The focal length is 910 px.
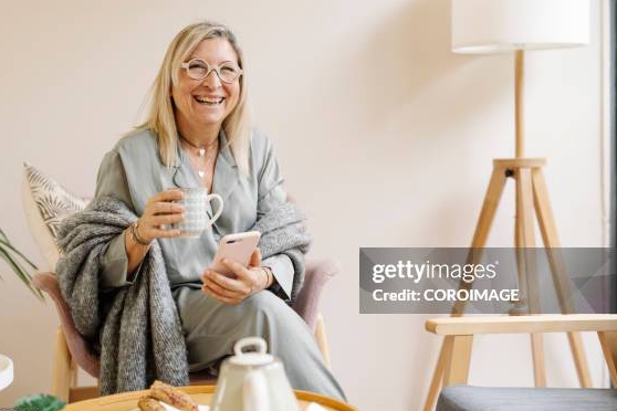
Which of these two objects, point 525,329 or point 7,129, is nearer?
point 525,329

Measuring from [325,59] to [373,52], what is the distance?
0.18 meters

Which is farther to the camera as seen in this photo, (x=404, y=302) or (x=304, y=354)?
(x=404, y=302)

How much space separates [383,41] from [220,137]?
98 centimetres

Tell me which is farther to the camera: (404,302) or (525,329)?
(404,302)

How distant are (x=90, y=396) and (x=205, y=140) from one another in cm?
77

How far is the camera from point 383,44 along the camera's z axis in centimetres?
328

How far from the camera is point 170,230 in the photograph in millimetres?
2077

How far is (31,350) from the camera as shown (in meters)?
3.15

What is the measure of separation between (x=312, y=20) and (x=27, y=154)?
1.09m

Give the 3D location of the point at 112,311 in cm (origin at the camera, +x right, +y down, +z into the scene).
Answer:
(-50, 27, 229)

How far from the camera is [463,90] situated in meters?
3.35

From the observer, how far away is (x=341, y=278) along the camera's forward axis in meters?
3.32

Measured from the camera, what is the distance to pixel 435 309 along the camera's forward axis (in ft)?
11.1

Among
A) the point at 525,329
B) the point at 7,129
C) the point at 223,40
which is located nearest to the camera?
the point at 525,329

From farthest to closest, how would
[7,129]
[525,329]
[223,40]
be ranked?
[7,129] → [223,40] → [525,329]

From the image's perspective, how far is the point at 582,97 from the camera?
11.3 ft

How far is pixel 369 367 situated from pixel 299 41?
122 centimetres

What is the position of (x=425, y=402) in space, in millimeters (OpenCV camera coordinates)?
(435, 736, 3401)

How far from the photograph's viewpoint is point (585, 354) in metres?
3.46

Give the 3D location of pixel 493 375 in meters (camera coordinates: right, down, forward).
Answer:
(0.71, 0.65, 3.48)

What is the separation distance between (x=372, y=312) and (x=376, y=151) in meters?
0.59

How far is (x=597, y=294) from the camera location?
3.53 meters
